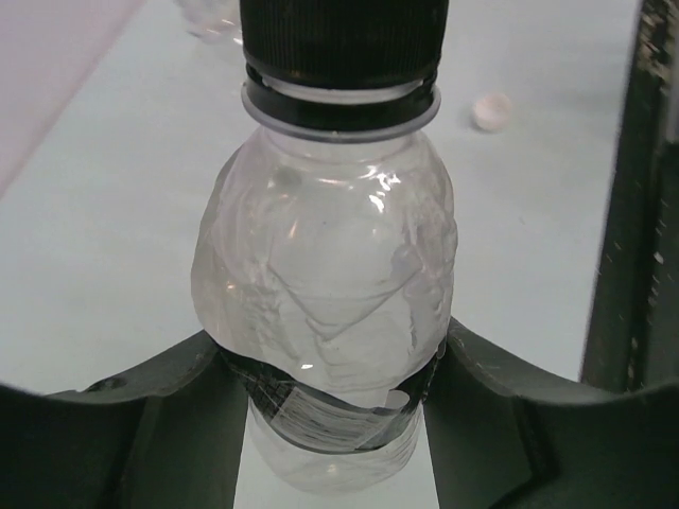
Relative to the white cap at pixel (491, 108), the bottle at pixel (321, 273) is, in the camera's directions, 14 cm left, 14 cm down and 29 cm back.
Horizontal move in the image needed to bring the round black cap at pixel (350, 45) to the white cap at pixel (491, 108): right.
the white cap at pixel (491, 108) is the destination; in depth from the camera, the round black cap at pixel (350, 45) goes farther
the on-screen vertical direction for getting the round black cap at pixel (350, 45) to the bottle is down
